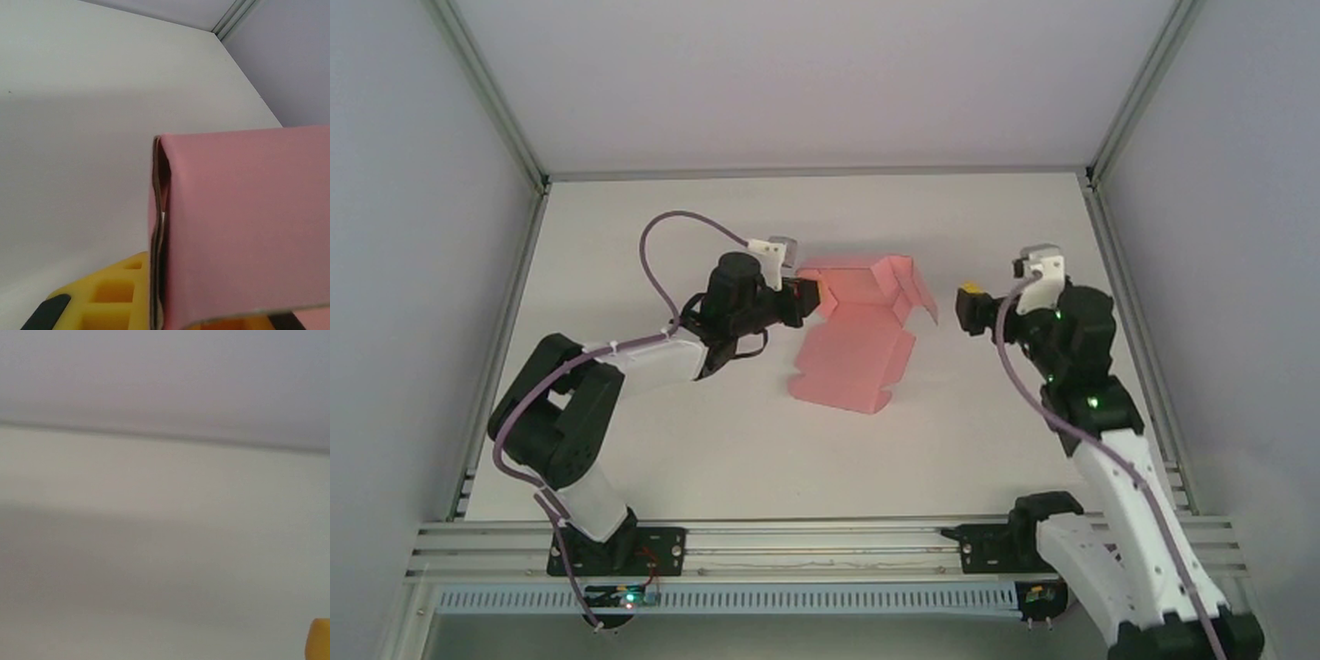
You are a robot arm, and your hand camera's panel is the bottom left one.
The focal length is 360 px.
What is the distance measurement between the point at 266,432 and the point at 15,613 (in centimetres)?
44.7

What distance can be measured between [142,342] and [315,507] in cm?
32.6

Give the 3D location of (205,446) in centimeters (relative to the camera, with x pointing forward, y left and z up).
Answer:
(56.2, -6.1, 7.4)

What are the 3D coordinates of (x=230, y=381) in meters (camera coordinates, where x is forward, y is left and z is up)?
(0.539, -0.095, 0.167)

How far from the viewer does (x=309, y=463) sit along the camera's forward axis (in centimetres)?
53.0

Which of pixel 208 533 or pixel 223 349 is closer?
pixel 208 533

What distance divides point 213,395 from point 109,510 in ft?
0.801

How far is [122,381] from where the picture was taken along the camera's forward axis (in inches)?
22.31

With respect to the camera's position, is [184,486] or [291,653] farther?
[184,486]

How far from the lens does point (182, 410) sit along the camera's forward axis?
0.587 meters

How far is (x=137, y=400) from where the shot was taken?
1.930ft

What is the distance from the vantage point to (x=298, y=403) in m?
0.546

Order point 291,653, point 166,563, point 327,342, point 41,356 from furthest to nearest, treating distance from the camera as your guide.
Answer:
1. point 41,356
2. point 327,342
3. point 166,563
4. point 291,653

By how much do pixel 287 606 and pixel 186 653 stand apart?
112mm

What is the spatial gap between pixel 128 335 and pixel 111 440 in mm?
159

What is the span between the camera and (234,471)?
520 mm

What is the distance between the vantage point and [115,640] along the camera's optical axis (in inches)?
13.39

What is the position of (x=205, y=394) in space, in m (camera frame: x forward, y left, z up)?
(0.560, -0.061, 0.154)

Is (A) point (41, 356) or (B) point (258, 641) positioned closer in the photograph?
(B) point (258, 641)

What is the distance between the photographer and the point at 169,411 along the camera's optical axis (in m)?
0.592

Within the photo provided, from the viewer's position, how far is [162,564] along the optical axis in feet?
1.328

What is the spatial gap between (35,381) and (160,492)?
11.88 inches

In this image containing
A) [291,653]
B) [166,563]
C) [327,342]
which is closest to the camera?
[291,653]
